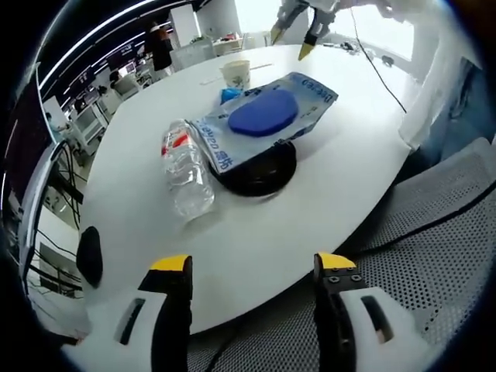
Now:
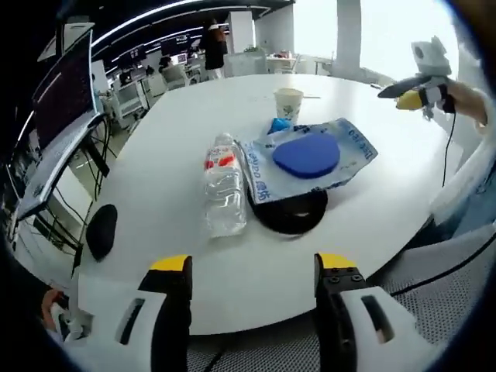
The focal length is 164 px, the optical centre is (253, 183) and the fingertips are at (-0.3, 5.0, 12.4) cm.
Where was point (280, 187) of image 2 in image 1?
[241, 151]
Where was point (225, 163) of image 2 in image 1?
[179, 143]
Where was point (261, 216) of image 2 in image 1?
[229, 185]
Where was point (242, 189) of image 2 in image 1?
[202, 164]
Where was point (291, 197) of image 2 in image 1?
[254, 156]
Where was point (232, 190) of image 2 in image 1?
[191, 166]
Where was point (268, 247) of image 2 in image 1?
[245, 215]
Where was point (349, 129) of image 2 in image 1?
[302, 79]
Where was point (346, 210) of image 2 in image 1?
[319, 158]
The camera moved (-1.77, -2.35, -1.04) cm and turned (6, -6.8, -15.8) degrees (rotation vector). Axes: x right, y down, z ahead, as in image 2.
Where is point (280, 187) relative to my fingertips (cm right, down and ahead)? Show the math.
In image 1: (241, 151)
Lens distortion: small
Corrected for the turn = (241, 151) rotated by (-6, 6.8, 15.8) degrees = (267, 169)
Parallax in y = 169 - 187 = -18 px
Pixels from centre = 169 - 183 = -14 px
Depth = (focal length · move down - pixels from centre · move ahead) / parallax = (164 · (-2.35) - (-14) · (-1.04)) / (-18) = (-385.4 - 14.56) / (-18) = -399.96 / (-18) = 22.2 cm
Right of the camera = (x - centre x) · depth / focal length = (280 - 253) · 22.2 / 164 = 3.7 cm
Down from the camera = (y - centre y) · depth / focal length = (187 - 183) · 22.2 / 164 = 0.5 cm
Offset = (right, down, depth) - fingertips = (3.7, 0.5, 22.2) - (-0.3, 5.0, 12.4) = (4.0, -4.5, 9.8) cm
Is that point where the fingertips would close? no
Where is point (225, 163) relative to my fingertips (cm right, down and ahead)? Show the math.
In image 1: (179, 143)
Lens distortion: too large to triangulate
Depth by eye ≈ 20.4 cm
Right of the camera ≈ -3.6 cm
Down from the camera ≈ -2.6 cm
Offset = (right, down, depth) - fingertips = (-3.6, -2.6, 20.4) - (-0.3, 5.0, 12.4) = (-3.3, -7.6, 8.0) cm
Is that point where the fingertips would close? no
